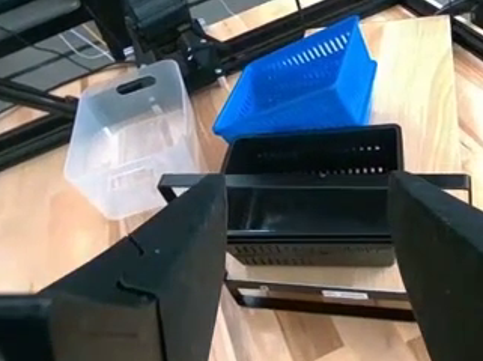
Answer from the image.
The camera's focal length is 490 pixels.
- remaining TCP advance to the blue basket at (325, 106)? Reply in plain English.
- Along where the gripper points, the separation between its tips and the blue basket at (325, 106) is 31.6 cm.
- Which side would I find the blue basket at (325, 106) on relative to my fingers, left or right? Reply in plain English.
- The side of the gripper that the blue basket at (325, 106) is on is the right.
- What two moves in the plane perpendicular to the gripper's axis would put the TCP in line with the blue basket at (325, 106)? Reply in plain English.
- The in-plane displacement from the gripper axis to the blue basket at (325, 106) amounts to 4.0 cm right and 9.6 cm down.
